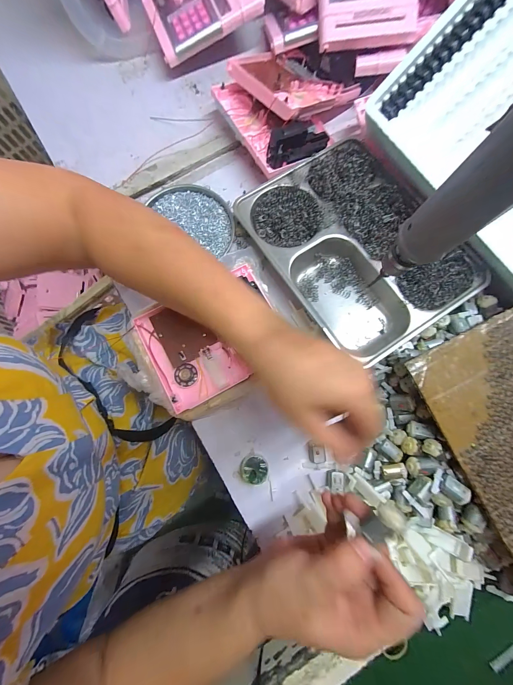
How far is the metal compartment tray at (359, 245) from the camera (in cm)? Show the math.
Opposite edges: (301, 163), (424, 329)
True span ≈ 27.3 cm
Span in the image = √((424 - 301)² + (329 - 163)²) = 207 px
Focal length ≈ 270 px
Depth = focal length × true span / span in the image = 270 × 27.3 / 207 = 35.6 cm
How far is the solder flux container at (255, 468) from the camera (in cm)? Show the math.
Opposite edges: (253, 454), (253, 485)
True span ≈ 3.8 cm
Span in the image = 485 - 454 = 31 px
Depth = focal length × true span / span in the image = 270 × 3.8 / 31 = 33.1 cm
